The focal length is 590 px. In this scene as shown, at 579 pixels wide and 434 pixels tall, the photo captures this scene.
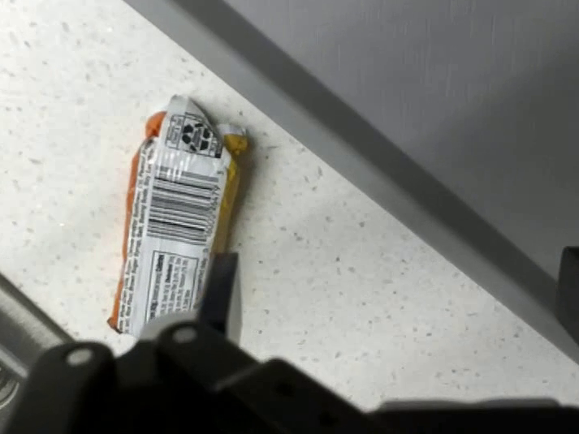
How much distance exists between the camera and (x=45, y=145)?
25.7 cm

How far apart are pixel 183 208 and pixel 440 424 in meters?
0.17

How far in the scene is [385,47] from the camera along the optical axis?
0.742 feet

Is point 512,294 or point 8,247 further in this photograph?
point 8,247

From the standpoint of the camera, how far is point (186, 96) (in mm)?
243

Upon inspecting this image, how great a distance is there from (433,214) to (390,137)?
0.118 feet

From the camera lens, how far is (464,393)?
30.7 centimetres

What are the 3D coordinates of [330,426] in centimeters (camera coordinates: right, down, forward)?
(0.6, 2.9, 8.2)

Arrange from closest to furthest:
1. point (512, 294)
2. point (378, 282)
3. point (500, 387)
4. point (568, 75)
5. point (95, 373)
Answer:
point (95, 373) < point (568, 75) < point (512, 294) < point (378, 282) < point (500, 387)

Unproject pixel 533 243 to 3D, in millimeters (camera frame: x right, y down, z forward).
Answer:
(107, 12, 261)

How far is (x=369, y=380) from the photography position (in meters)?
0.31

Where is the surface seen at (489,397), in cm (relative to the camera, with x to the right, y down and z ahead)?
(10.3, 9.3, 30.7)

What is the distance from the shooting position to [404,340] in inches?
11.58

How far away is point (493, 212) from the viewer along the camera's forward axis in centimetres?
25.5

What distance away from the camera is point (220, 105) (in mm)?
244

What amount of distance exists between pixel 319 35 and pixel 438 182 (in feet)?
0.26

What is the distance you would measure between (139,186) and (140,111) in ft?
0.11

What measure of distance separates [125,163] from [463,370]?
0.634 feet

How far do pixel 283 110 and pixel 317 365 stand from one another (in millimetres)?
142

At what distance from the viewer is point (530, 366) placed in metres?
0.30

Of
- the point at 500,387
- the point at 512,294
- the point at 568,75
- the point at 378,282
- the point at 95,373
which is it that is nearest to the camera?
the point at 95,373

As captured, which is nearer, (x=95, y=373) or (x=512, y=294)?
(x=95, y=373)

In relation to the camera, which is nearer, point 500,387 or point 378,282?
point 378,282
